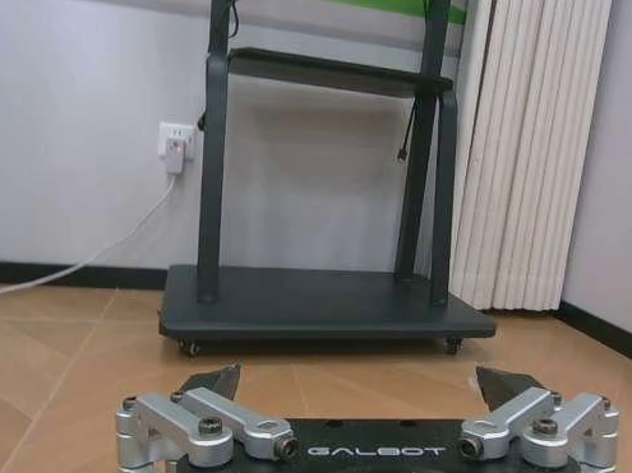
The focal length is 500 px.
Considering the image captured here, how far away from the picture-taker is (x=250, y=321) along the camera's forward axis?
3.136 feet

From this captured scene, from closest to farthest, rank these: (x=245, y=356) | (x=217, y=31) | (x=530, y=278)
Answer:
(x=245, y=356) < (x=217, y=31) < (x=530, y=278)

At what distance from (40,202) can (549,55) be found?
134.3cm

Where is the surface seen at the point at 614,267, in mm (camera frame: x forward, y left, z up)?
(1265, -778, -80)

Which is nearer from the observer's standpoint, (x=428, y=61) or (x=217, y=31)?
(x=217, y=31)

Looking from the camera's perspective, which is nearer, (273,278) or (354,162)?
(273,278)

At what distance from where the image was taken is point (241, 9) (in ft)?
4.177

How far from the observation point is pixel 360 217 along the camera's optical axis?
4.677ft

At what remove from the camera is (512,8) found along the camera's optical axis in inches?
48.89

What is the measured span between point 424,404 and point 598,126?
37.85 inches

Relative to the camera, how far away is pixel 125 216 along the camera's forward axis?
4.310 ft

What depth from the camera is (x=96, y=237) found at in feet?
4.302

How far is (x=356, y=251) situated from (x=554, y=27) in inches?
30.61

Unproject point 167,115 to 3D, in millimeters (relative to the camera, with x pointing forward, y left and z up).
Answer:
(1286, 371, 304)

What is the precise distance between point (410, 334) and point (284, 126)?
652 millimetres

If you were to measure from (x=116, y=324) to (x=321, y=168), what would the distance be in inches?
25.62

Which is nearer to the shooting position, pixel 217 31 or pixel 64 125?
pixel 217 31

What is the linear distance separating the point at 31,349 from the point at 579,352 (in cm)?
121.1

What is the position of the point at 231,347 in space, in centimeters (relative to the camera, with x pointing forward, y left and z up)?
(103.6, 17.4, -23.1)

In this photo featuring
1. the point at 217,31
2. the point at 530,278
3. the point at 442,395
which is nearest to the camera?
the point at 442,395

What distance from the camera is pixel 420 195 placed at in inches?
52.20

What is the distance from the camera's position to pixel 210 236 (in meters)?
1.036

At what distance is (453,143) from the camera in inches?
45.90
